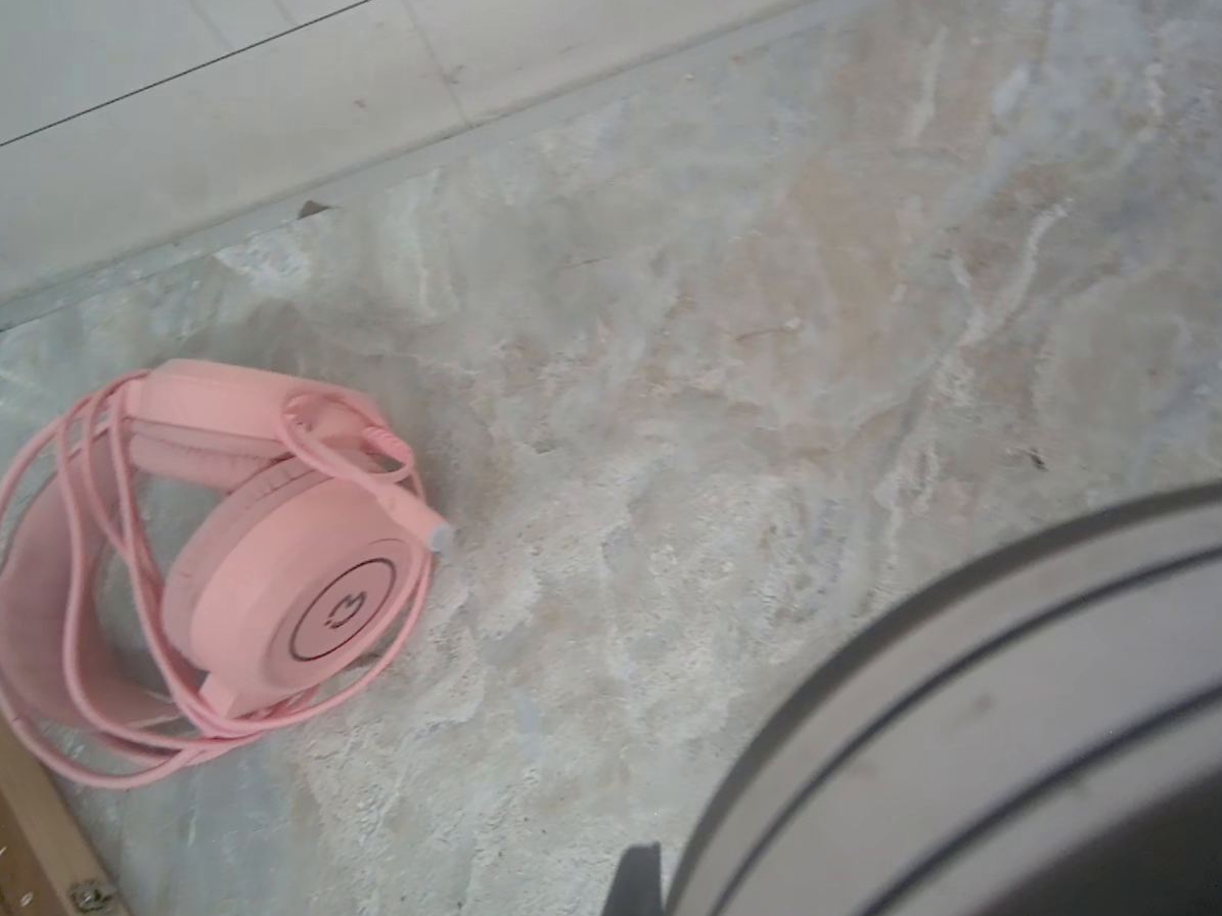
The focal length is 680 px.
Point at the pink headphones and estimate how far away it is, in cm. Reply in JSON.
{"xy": [297, 578], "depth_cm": 25.5}
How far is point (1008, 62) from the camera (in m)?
0.37
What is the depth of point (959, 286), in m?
0.34
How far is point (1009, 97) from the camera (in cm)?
36.6
